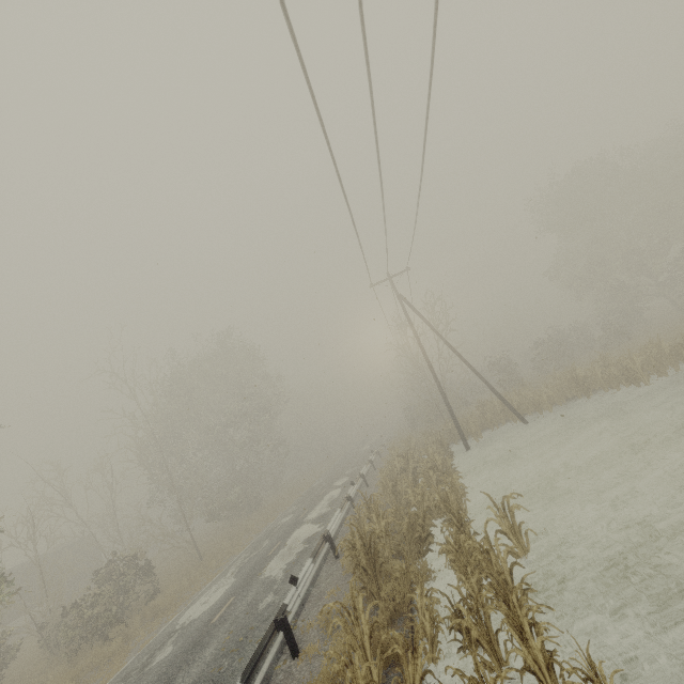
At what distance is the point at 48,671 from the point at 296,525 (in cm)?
1237

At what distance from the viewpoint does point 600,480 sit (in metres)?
10.9

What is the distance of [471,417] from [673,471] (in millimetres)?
15362

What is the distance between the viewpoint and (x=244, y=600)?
12.6 meters

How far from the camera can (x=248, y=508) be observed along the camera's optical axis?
1345 inches

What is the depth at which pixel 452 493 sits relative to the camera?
12.2 meters

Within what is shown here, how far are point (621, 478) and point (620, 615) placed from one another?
5.63m

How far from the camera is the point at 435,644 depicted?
649 centimetres

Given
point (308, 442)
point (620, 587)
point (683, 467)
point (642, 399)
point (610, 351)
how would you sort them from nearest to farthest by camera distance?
1. point (620, 587)
2. point (683, 467)
3. point (642, 399)
4. point (610, 351)
5. point (308, 442)

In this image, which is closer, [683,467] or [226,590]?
[683,467]

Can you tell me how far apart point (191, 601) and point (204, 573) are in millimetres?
4863

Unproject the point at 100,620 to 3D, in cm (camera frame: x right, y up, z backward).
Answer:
(-1140, -1316, -1617)

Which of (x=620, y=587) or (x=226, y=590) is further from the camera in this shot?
(x=226, y=590)

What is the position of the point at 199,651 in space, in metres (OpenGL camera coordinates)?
(-4.28, -9.28, -10.26)

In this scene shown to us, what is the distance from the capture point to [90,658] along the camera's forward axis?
45.5ft

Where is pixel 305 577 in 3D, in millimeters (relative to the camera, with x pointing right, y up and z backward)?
(-1162, -7429, -10781)

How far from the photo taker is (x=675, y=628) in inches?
214

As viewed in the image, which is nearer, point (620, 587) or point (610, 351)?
point (620, 587)

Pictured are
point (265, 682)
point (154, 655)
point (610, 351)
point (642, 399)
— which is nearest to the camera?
point (265, 682)

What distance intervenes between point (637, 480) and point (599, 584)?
4526 millimetres

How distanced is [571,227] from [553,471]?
30361 mm
